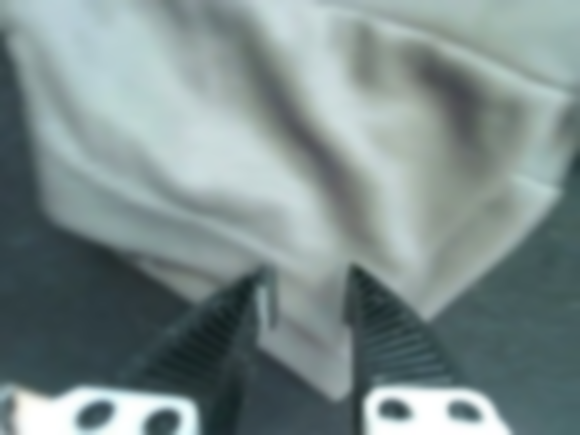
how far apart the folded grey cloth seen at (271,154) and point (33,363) 0.109 metres
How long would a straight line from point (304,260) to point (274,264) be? 0.010 metres
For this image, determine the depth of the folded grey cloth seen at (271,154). 0.133 metres
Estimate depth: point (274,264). 0.138 metres
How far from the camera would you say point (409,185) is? 0.138 metres
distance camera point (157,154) 0.128 metres
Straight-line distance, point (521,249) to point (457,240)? 0.023 metres
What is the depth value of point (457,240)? 0.144 metres
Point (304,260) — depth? 0.138 metres
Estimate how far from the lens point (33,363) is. 0.143 metres
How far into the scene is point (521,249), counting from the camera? 0.145 metres
